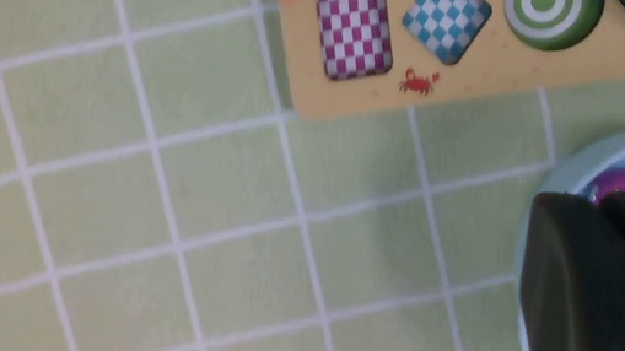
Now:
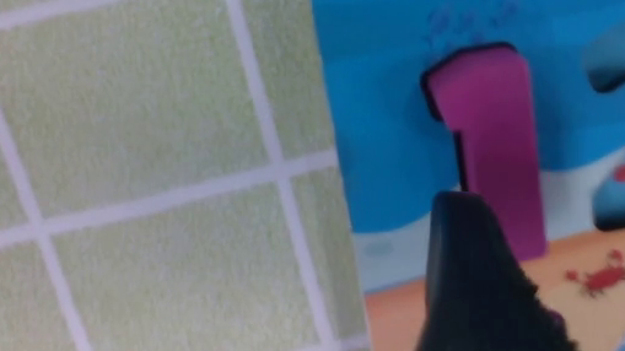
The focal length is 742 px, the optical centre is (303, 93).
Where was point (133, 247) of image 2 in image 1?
out of view
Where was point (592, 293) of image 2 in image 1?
out of view
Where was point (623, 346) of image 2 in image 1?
[418, 3]
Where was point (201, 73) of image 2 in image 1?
out of view
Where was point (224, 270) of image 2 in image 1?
out of view
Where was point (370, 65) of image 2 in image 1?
out of view
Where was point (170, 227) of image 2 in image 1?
out of view
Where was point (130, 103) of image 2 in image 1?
out of view
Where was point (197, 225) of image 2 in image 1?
out of view
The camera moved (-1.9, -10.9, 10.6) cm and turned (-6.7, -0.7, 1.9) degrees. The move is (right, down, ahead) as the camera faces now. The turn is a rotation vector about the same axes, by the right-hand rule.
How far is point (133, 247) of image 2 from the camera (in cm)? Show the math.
Same point in image 1: out of view, so can't triangulate
Estimated depth: about 13.9 cm
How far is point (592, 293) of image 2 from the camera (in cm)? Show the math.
Same point in image 1: out of view, so can't triangulate
Estimated depth: about 13.7 cm
